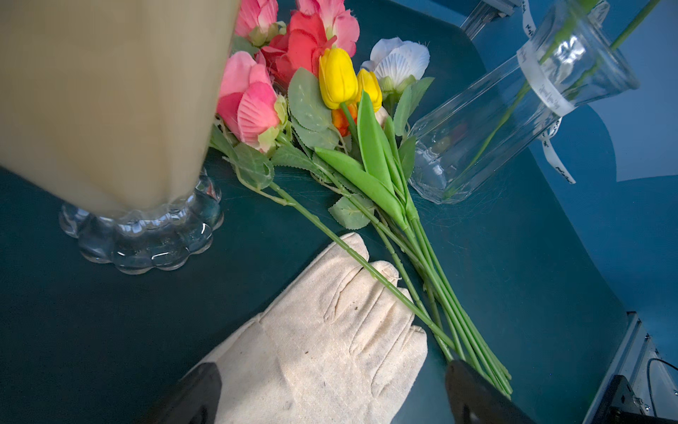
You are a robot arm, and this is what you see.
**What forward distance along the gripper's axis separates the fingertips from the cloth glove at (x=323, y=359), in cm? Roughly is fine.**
Approx. 6 centimeters.

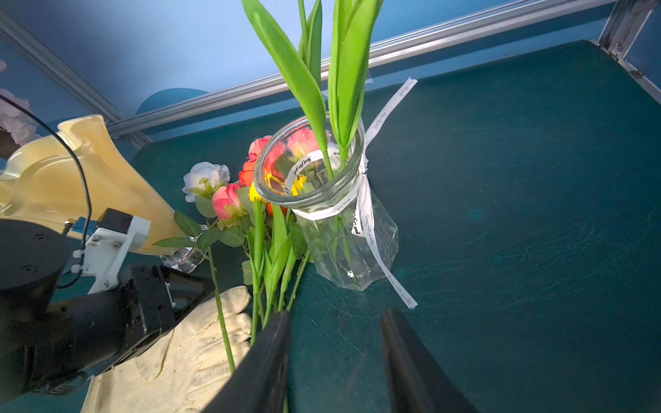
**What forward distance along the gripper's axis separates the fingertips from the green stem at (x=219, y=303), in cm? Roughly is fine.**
Approx. 16 centimeters.

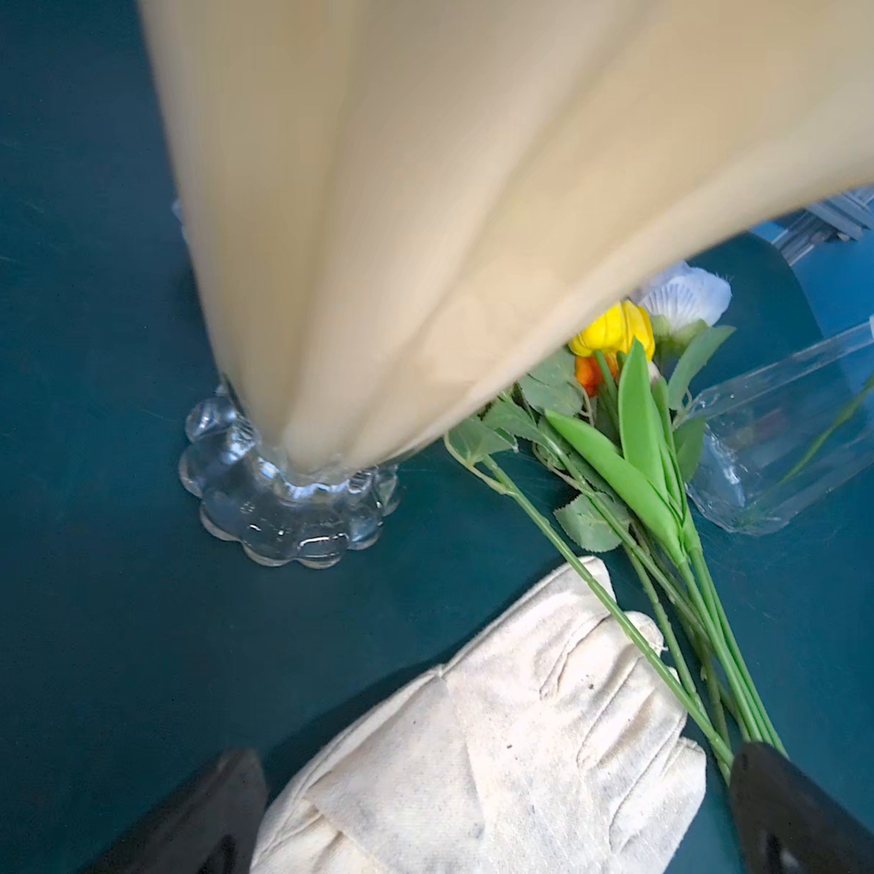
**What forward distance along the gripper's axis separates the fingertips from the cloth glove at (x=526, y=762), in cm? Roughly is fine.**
Approx. 7 centimeters.

